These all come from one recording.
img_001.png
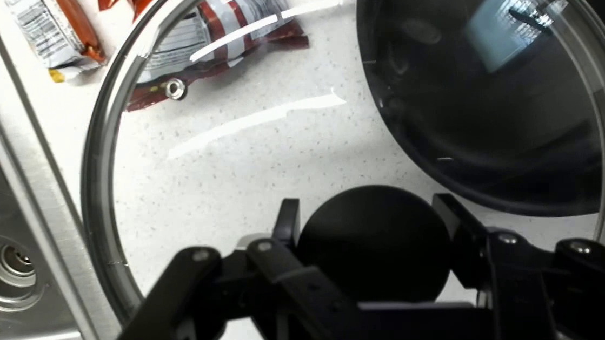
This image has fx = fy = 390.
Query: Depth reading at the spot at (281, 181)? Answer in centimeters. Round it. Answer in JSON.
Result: {"estimate_cm": 33}
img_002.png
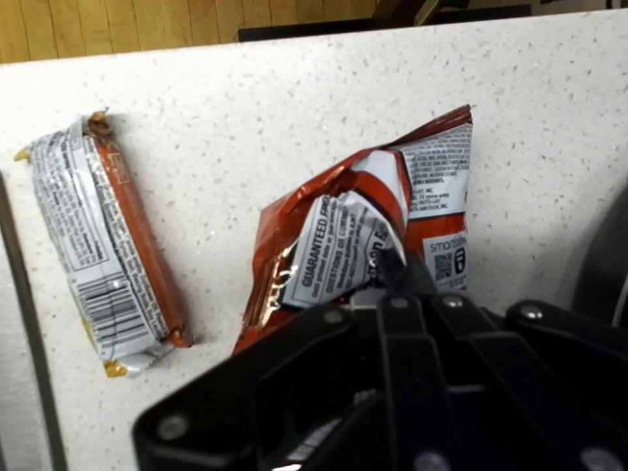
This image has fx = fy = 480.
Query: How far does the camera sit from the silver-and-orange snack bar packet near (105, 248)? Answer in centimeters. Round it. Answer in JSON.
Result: {"estimate_cm": 21}
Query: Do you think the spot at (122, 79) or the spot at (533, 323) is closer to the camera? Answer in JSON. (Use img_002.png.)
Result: {"estimate": "spot at (533, 323)"}
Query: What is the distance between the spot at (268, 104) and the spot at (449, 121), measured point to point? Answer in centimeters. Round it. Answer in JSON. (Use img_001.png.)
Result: {"estimate_cm": 13}
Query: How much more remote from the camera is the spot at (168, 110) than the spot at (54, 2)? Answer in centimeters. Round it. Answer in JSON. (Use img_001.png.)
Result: {"estimate_cm": 5}
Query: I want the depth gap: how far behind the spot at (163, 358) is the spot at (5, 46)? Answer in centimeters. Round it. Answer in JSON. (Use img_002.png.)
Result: {"estimate_cm": 79}
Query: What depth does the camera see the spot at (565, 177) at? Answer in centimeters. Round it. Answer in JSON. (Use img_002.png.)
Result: {"estimate_cm": 24}
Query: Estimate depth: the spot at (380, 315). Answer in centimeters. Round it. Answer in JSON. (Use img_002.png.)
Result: {"estimate_cm": 12}
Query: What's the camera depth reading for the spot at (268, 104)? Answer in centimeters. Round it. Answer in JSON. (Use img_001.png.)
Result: {"estimate_cm": 31}
